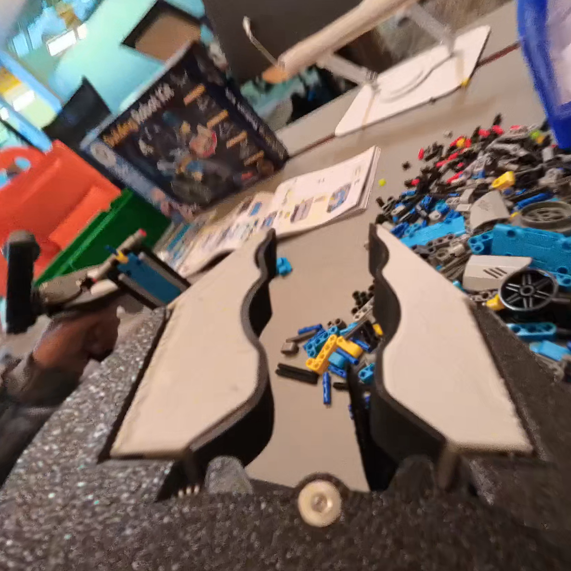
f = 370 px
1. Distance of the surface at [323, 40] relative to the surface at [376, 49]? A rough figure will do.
231 centimetres
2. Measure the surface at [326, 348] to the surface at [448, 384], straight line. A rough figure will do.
22 centimetres
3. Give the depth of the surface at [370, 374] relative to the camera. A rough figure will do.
25 centimetres
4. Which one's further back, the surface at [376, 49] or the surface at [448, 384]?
the surface at [376, 49]
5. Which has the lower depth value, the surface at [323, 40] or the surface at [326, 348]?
the surface at [326, 348]
